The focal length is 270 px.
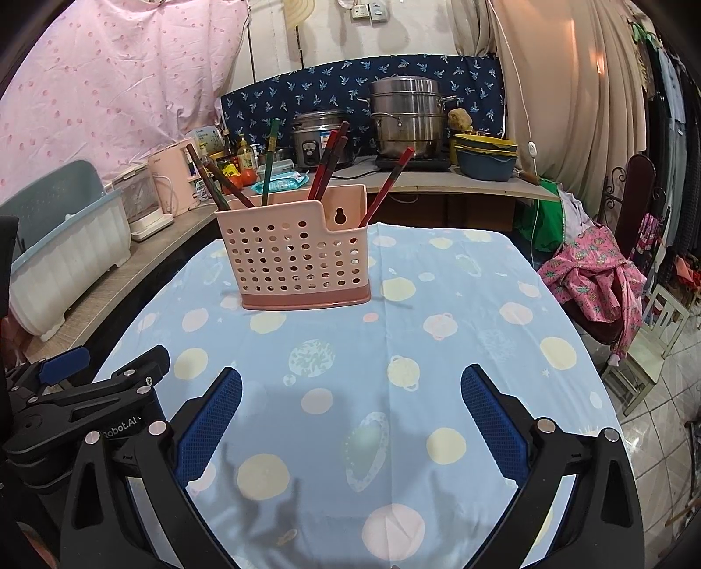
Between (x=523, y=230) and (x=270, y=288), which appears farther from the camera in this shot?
(x=523, y=230)

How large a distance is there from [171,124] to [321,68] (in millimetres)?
750

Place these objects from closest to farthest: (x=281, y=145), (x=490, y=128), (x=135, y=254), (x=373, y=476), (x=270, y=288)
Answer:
1. (x=373, y=476)
2. (x=270, y=288)
3. (x=135, y=254)
4. (x=490, y=128)
5. (x=281, y=145)

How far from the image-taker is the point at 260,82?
3.374ft

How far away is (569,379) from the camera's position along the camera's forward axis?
0.22 metres

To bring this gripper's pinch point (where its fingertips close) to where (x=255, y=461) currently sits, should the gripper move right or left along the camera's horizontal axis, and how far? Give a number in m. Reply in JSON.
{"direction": "left", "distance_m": 0.087}

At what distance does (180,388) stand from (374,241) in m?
0.41

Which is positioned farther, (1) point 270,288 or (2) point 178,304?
(2) point 178,304

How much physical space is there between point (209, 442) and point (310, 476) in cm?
15.7

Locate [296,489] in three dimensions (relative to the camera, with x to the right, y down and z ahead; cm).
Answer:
(-4.5, 15.8, 17.4)

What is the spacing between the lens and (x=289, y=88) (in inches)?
41.08

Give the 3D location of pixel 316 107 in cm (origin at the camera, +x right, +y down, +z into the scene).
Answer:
(-17.9, -92.7, 110.5)

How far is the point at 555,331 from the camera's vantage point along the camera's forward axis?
27.6cm

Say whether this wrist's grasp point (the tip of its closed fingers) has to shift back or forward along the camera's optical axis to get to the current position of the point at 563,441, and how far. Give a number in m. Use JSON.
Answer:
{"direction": "back", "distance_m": 0.081}

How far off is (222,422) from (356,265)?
11.02 inches

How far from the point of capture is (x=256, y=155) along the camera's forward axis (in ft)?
3.85

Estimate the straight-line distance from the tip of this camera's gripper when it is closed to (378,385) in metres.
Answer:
0.14

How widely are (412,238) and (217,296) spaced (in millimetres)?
367

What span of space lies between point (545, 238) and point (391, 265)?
789mm

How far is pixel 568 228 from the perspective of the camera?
762mm

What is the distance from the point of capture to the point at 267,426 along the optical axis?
225mm

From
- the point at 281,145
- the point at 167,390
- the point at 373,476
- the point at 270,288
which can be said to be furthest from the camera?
the point at 281,145

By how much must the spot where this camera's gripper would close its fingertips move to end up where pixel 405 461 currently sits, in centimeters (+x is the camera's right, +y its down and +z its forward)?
(4.2, 10.0, 6.0)

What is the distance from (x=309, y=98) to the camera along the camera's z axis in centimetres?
107.8

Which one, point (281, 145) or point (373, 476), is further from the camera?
point (281, 145)

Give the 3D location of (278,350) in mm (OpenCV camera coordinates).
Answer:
(-85, 65, 303)

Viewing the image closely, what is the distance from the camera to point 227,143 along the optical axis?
111.1 cm
